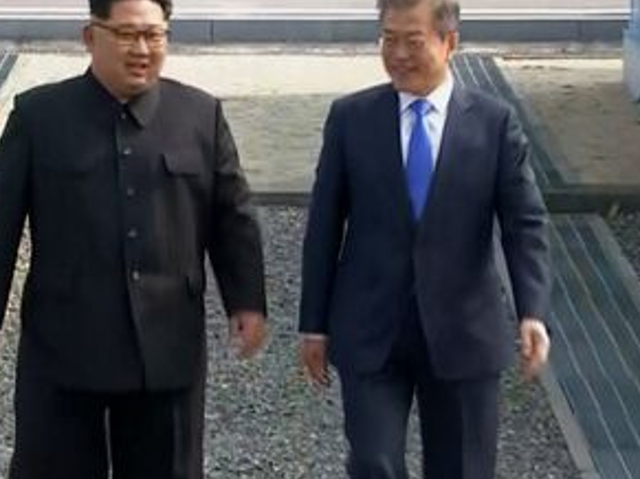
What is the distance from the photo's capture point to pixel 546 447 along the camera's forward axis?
9.88 meters

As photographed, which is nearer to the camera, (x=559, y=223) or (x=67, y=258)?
(x=67, y=258)

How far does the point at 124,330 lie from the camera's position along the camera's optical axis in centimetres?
684

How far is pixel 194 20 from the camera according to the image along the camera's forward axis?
19.5m

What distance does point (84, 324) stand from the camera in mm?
6857

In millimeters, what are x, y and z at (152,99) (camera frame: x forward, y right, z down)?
(6970, -400, -334)

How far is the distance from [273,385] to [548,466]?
4.34 ft

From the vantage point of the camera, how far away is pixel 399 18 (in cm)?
690

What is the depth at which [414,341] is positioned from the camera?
7.04m

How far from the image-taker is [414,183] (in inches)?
278

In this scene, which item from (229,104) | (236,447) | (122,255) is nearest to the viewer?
(122,255)

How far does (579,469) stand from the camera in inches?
379

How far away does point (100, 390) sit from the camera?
686 cm

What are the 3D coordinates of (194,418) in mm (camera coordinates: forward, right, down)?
(7037, -302, 432)

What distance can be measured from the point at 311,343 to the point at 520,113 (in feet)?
30.6

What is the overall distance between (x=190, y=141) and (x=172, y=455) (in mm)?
755

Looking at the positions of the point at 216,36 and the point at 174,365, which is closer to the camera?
the point at 174,365

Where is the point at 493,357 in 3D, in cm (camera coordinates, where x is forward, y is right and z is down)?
(707, 42, 28)

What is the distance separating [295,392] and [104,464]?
3502mm

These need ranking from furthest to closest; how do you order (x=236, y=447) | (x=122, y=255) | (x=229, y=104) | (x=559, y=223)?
(x=229, y=104) > (x=559, y=223) > (x=236, y=447) > (x=122, y=255)

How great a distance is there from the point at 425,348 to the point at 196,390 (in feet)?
1.84

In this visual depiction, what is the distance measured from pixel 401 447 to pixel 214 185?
2.56ft
